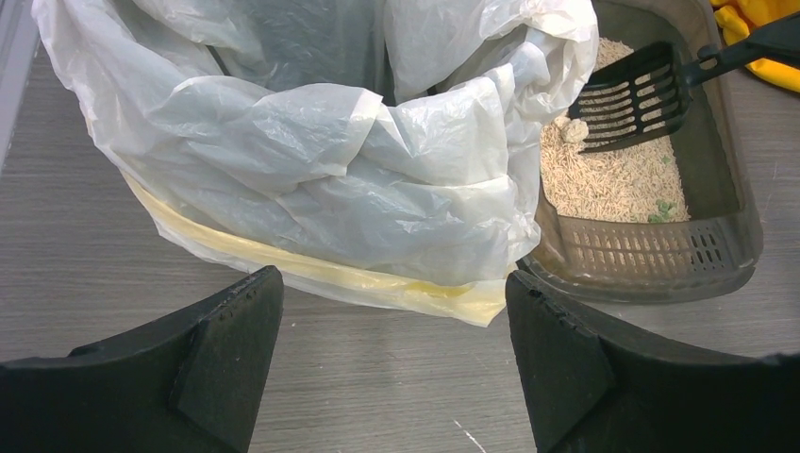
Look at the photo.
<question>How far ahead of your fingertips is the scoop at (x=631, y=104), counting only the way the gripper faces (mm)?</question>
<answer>294 mm.</answer>
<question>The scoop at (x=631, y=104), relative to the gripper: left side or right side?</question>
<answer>Right.</answer>
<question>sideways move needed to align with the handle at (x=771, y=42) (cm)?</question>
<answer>Right by 30 cm.</answer>
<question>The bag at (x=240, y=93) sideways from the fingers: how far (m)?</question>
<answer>Left by 0.05 m.</answer>
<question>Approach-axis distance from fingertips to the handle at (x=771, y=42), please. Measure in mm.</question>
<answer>243 mm.</answer>
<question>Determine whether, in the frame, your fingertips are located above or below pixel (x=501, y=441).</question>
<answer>Above.</answer>
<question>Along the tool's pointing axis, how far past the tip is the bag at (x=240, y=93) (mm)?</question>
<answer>44 mm.</answer>
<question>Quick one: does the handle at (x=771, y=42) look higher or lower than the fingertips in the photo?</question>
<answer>Higher.</answer>
